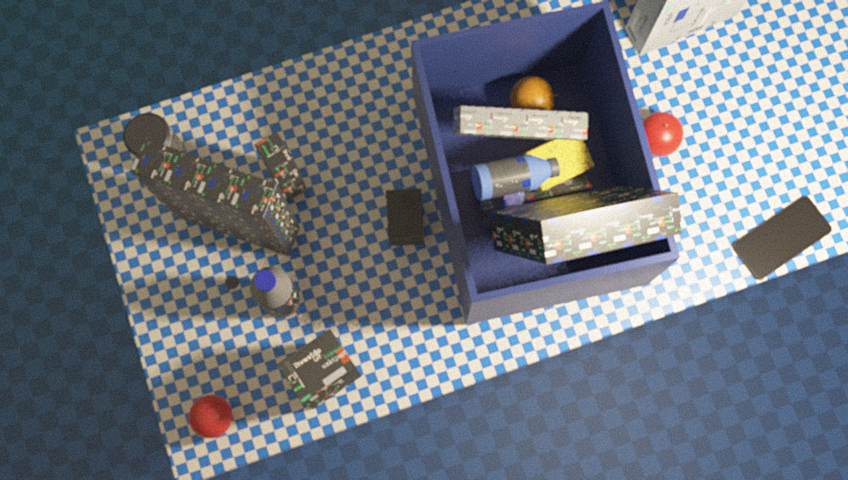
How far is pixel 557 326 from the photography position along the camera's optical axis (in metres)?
1.63

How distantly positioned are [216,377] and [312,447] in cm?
93.5

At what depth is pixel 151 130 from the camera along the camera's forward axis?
1.59 m

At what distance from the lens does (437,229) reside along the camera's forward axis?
166.7cm

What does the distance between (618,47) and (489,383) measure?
4.009ft

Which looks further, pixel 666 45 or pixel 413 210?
pixel 666 45

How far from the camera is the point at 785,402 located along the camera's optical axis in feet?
8.27

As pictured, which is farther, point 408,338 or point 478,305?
point 408,338

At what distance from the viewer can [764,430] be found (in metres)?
2.51

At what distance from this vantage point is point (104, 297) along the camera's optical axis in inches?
101.83

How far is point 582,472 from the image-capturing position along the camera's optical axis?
2.49 m

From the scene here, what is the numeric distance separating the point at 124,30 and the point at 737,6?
5.573 ft

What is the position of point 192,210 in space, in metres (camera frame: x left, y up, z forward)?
(0.352, 0.045, 1.552)

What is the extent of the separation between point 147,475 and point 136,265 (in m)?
1.01

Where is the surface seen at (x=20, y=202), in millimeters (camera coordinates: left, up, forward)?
(1044, 97, 2642)

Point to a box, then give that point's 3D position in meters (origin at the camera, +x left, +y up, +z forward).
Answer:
(519, 123), at (-0.142, 0.173, 1.518)

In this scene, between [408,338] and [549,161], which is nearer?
[549,161]

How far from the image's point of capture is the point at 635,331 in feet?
8.40
